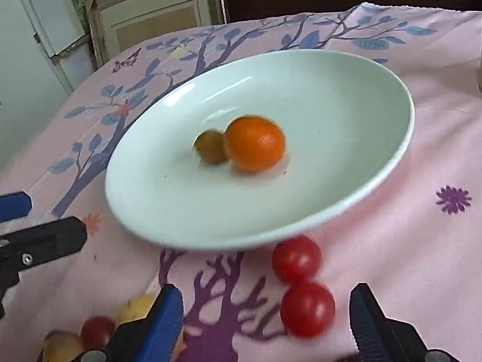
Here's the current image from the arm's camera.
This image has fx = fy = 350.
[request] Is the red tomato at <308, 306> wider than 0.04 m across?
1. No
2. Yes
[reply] 1
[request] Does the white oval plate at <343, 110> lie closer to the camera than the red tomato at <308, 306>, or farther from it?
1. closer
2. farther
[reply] 2
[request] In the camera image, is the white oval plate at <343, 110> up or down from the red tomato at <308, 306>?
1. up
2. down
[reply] 1
